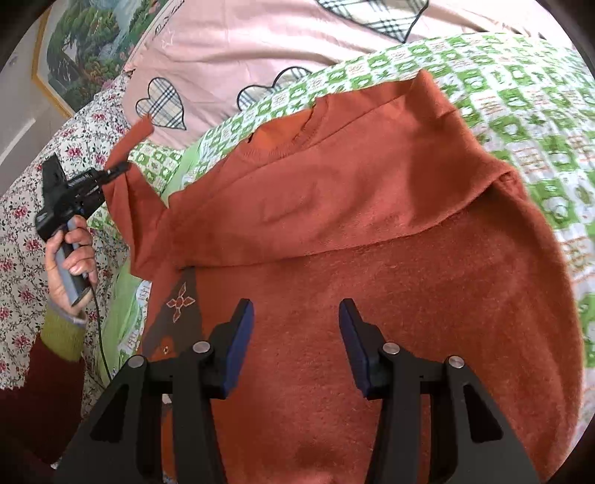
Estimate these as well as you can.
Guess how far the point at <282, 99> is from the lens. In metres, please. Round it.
Roughly 0.38 metres
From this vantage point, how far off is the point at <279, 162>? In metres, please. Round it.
Roughly 0.30 metres
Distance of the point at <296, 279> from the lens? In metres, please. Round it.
Roughly 0.20 metres
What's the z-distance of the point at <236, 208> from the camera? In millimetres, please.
Roughly 279 millimetres
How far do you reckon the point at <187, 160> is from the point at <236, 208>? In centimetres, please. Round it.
Roughly 44 centimetres
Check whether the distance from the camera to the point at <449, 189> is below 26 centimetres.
Yes
